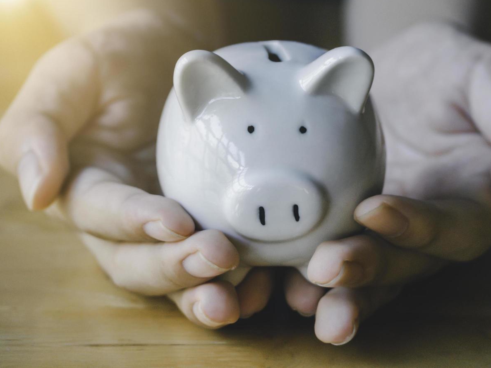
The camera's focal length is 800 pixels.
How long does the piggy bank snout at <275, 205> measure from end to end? ~0.032 meters
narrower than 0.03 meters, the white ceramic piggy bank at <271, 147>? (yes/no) no
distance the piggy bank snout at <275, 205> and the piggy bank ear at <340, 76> ~0.048 meters
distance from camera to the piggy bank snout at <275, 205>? ~0.259 meters
